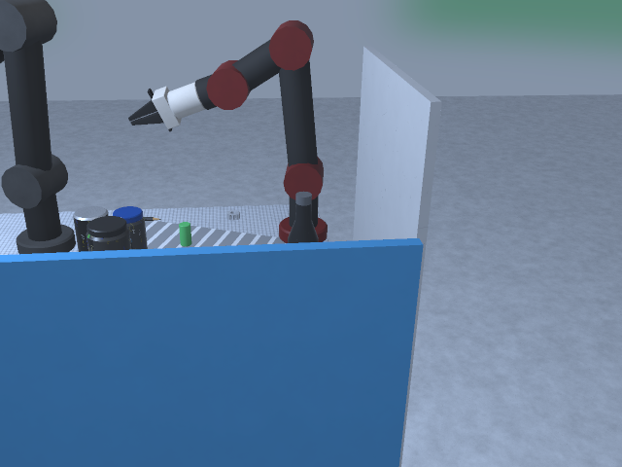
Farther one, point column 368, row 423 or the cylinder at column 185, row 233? the cylinder at column 185, row 233
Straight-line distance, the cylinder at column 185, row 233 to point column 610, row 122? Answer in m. 4.8 meters
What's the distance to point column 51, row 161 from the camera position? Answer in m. 1.4 meters
